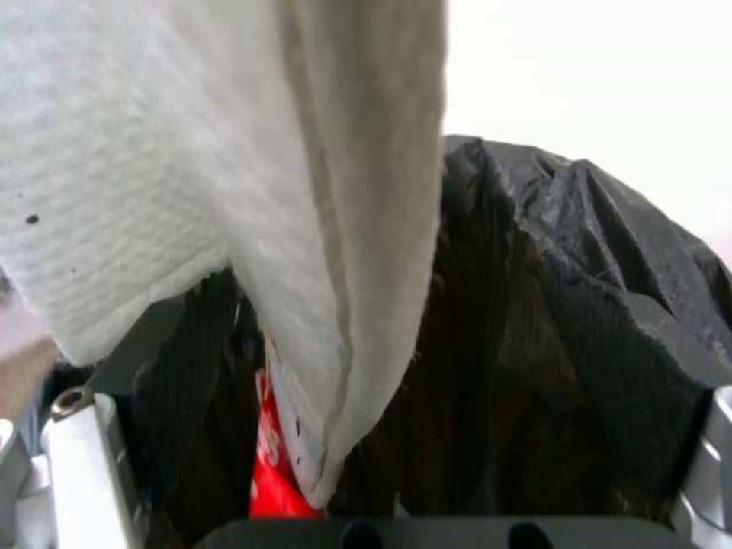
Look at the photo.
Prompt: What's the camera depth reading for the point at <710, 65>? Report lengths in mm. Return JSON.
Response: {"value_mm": 601}

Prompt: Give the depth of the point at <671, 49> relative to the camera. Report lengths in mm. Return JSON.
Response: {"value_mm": 630}

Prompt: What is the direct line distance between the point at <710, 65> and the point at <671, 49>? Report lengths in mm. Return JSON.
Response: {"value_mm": 59}

